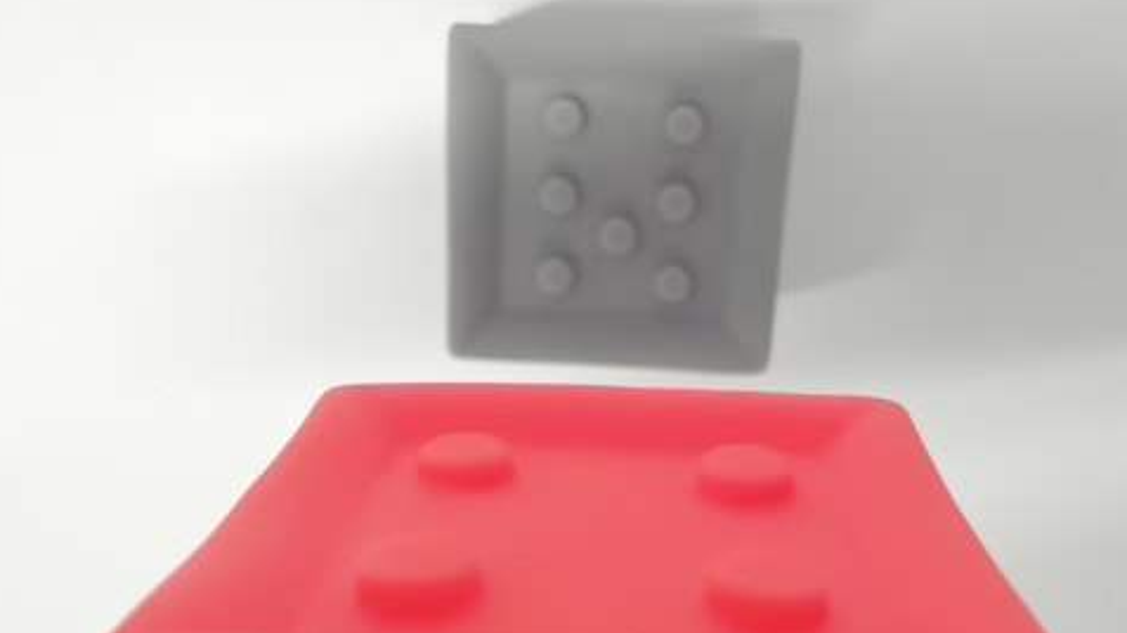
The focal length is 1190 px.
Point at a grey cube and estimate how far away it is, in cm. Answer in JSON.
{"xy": [620, 157], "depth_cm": 19.4}
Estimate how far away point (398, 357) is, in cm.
25.8
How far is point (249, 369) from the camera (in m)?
0.259
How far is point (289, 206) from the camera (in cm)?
24.9
